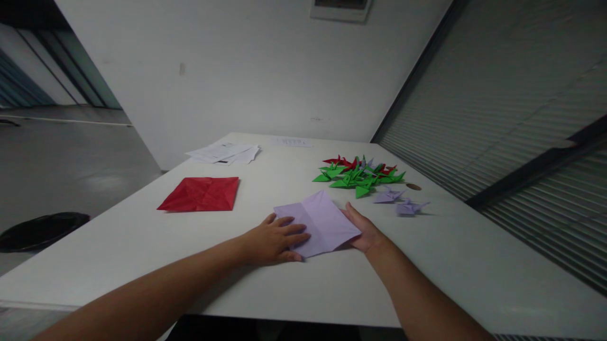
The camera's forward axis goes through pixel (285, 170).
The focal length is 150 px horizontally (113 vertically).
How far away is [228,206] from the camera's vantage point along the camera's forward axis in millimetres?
459

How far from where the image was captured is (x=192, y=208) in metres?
0.434

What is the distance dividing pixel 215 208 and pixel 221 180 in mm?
156

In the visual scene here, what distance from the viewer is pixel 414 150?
2.803 feet

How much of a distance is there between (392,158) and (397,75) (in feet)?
2.406

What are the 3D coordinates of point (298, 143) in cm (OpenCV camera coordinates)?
(8.4, -23.4, 98.9)

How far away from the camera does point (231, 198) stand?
495 mm

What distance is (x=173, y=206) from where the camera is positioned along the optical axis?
42.6cm

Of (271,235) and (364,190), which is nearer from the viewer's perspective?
(271,235)

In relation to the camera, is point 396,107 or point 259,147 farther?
point 396,107

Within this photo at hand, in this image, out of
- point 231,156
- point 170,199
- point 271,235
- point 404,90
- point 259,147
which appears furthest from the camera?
point 404,90

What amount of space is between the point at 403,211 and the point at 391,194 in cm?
8.1

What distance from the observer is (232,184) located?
55.8cm

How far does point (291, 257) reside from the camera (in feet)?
1.061

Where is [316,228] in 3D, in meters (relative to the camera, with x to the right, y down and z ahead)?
(0.081, 0.205, 0.400)

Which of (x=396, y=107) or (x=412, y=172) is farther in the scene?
(x=396, y=107)

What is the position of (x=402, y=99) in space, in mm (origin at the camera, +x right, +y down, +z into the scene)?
(750, -607, 966)

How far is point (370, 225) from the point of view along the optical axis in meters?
0.336

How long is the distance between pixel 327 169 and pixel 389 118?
2.652 ft

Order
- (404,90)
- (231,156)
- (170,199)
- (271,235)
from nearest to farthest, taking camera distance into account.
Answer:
1. (271,235)
2. (170,199)
3. (231,156)
4. (404,90)

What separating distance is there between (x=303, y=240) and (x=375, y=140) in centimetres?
117.2

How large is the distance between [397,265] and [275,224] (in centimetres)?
26.0

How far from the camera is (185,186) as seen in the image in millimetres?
518
